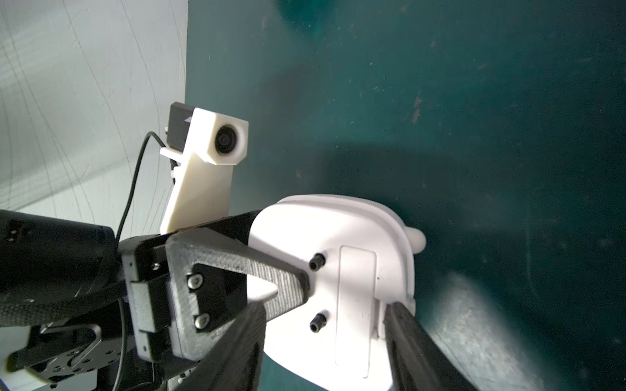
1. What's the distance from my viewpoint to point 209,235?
approximately 0.125 metres
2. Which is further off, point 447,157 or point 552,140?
point 447,157
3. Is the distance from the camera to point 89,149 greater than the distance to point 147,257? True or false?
true
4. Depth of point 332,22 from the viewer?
approximately 0.184 metres
